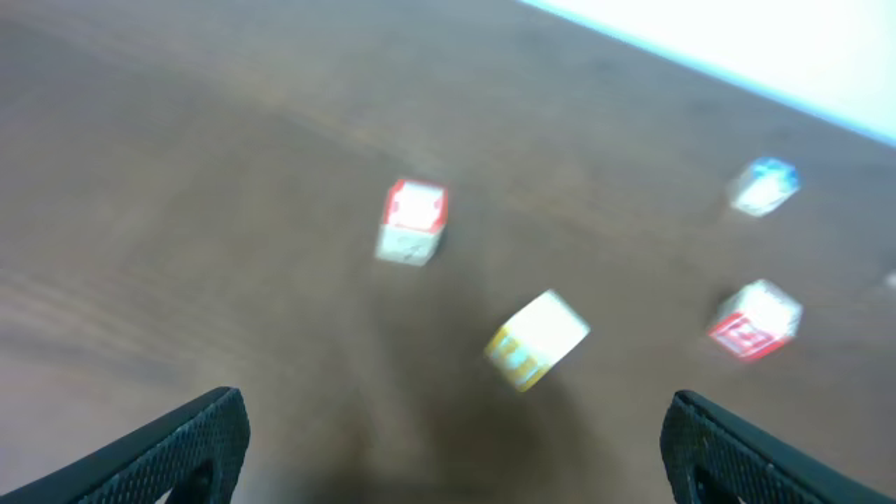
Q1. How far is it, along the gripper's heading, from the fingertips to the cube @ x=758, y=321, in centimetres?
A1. 15 centimetres

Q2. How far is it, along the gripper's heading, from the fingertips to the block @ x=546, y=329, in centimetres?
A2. 11 centimetres

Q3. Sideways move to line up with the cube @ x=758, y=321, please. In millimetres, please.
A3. 179 millimetres to the right

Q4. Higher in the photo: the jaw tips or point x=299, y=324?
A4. point x=299, y=324

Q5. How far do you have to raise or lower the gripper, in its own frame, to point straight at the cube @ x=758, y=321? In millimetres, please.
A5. 79 millimetres down

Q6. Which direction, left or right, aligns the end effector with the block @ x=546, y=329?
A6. right

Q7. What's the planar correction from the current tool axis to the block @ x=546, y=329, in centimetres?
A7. 5 centimetres to the right / 6 centimetres down

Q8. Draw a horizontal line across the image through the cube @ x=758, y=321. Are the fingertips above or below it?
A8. below

